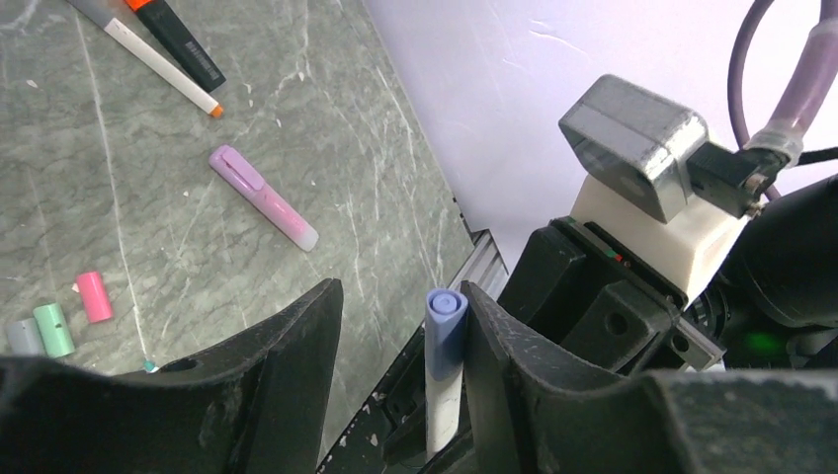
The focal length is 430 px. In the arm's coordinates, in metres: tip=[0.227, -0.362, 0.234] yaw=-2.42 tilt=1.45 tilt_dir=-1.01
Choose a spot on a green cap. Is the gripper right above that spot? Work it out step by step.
Green cap: pixel (47, 313)
Where the gripper would land: (132, 362)
Error right in the picture ≈ -0.054 m
Error up in the picture ≈ 0.018 m
Picture right, in the arm's axes = (cos(yaw), sin(yaw)) = (cos(-2.42), sin(-2.42)) = (-0.751, -0.661)
Picture up, in the arm's axes = (-sin(yaw), cos(yaw)) = (0.661, -0.751)
Move = error right * picture right + error up * picture up = -0.054 * (-0.751, -0.661) + 0.018 * (0.661, -0.751) = (0.052, 0.022) m
Goal = tip + move = (0.227, -0.362) + (0.052, 0.022) = (0.279, -0.340) m
Length of the move = sqrt(0.052^2 + 0.022^2) = 0.056 m
Lined up (within 0.02 m)? 0.056 >= 0.02, so no
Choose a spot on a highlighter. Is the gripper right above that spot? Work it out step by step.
Highlighter: pixel (187, 46)
Where the gripper would land: (132, 362)
Error right in the picture ≈ -0.040 m (measured parallel to the ground, though from here the point appears right of the landing spot)
Error up in the picture ≈ 0.242 m
Picture right, in the arm's axes = (cos(yaw), sin(yaw)) = (cos(-2.42), sin(-2.42)) = (-0.751, -0.661)
Picture up, in the arm's axes = (-sin(yaw), cos(yaw)) = (0.661, -0.751)
Move = error right * picture right + error up * picture up = -0.040 * (-0.751, -0.661) + 0.242 * (0.661, -0.751) = (0.190, -0.155) m
Goal = tip + move = (0.227, -0.362) + (0.190, -0.155) = (0.417, -0.517) m
Length of the move = sqrt(0.190^2 + (-0.155)^2) = 0.245 m
Lined up (within 0.02 m)? 0.245 >= 0.02, so no
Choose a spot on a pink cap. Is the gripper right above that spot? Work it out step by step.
Pink cap: pixel (88, 280)
Where the gripper would land: (132, 362)
Error right in the picture ≈ -0.041 m
Error up in the picture ≈ 0.041 m
Picture right, in the arm's axes = (cos(yaw), sin(yaw)) = (cos(-2.42), sin(-2.42)) = (-0.751, -0.661)
Picture up, in the arm's axes = (-sin(yaw), cos(yaw)) = (0.661, -0.751)
Move = error right * picture right + error up * picture up = -0.041 * (-0.751, -0.661) + 0.041 * (0.661, -0.751) = (0.058, -0.004) m
Goal = tip + move = (0.227, -0.362) + (0.058, -0.004) = (0.285, -0.366) m
Length of the move = sqrt(0.058^2 + (-0.004)^2) = 0.058 m
Lined up (within 0.02 m)? 0.058 >= 0.02, so no
